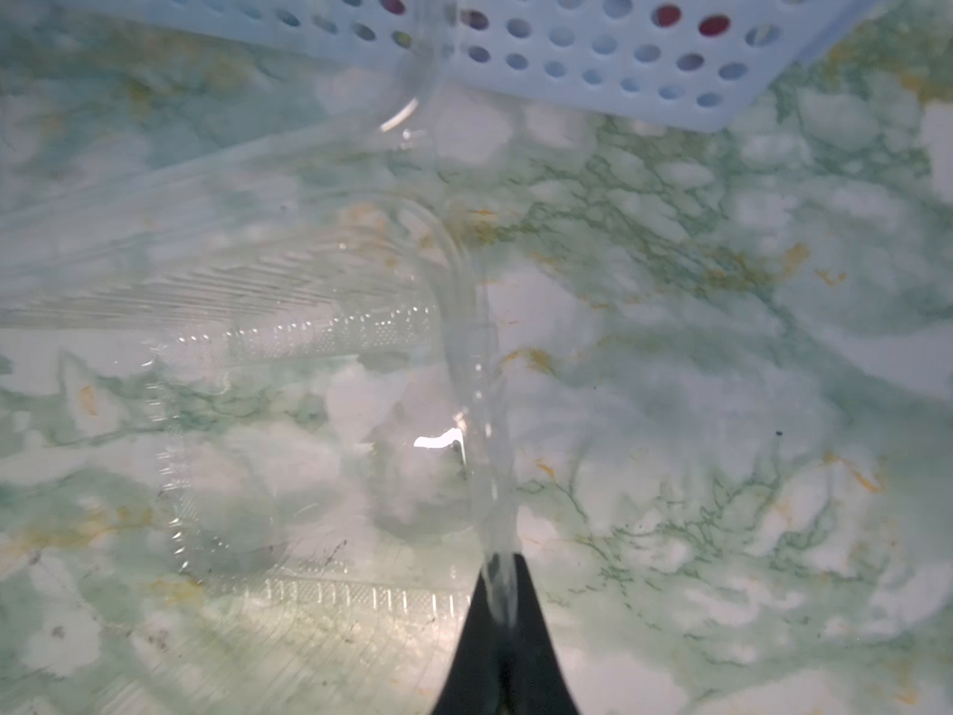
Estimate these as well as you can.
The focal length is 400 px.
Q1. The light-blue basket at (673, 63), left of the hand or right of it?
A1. right

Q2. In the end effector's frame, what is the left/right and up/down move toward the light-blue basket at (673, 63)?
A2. The in-plane displacement from the gripper axis to the light-blue basket at (673, 63) amounts to 6.2 cm to the right and 10.9 cm up.

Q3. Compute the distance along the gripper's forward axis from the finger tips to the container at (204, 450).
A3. The container at (204, 450): 6.6 cm.

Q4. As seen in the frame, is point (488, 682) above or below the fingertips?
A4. Point (488, 682) appears below the fingertips in the frame.

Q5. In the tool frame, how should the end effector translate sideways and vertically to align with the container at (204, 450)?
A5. The sideways and vertical offset from the gripper's axis to the container at (204, 450) is 12.0 cm to the left and 2.0 cm down.

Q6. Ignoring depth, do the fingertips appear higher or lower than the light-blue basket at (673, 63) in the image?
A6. In the image, the fingertips appear lower than the light-blue basket at (673, 63).

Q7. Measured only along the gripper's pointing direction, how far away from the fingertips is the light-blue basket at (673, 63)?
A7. That'd be 10.3 cm.

